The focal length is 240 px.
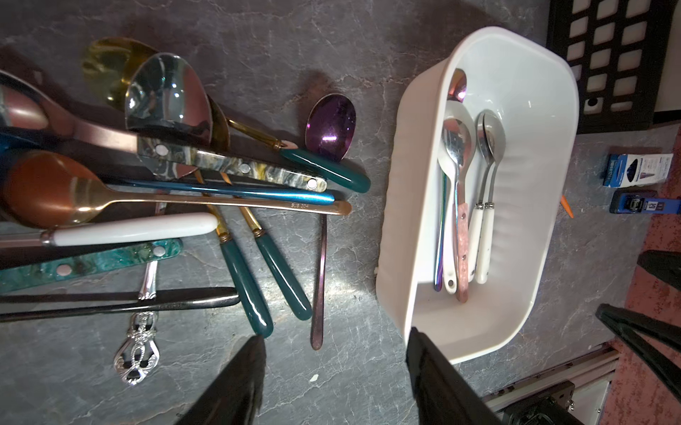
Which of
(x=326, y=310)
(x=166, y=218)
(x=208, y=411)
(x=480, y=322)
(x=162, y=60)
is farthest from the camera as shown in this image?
(x=480, y=322)

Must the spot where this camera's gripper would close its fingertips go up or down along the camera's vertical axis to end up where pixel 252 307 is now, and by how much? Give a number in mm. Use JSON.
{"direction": "down", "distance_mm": 19}

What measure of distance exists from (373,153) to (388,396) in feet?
0.862

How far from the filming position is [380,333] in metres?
0.257

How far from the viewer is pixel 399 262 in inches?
7.38

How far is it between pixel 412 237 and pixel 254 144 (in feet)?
0.428

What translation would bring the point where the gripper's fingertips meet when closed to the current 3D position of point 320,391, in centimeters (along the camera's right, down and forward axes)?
(-1.8, 11.9, 14.4)

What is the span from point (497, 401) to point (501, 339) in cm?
24.9

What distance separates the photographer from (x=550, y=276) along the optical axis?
1.235 feet

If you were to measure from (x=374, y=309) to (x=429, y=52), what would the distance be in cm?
23.7

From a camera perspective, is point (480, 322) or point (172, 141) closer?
point (172, 141)

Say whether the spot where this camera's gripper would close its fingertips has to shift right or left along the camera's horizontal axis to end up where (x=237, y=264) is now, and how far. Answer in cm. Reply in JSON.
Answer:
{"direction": "left", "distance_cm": 7.4}

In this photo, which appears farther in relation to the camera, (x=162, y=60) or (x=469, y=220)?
(x=469, y=220)

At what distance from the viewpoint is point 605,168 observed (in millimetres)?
380

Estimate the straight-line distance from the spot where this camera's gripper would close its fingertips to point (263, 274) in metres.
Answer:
0.117

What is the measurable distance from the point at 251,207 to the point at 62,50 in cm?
12.6

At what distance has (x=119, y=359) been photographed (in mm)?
164

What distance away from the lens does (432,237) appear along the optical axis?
25.8 centimetres

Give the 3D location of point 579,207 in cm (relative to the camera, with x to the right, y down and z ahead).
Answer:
(37.5, -0.6, 37.0)

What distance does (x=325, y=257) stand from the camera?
0.207 metres

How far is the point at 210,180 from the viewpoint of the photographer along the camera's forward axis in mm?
166

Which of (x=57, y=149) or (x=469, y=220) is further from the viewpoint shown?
(x=469, y=220)

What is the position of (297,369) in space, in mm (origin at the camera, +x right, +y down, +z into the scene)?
(-39, 139, 224)

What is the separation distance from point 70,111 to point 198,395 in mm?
204

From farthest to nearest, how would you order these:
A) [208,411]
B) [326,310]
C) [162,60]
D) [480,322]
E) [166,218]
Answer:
1. [480,322]
2. [326,310]
3. [166,218]
4. [162,60]
5. [208,411]

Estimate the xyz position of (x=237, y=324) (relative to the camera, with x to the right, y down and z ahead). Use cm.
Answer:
(-8.2, 8.7, 19.4)

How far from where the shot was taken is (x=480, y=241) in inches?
10.70
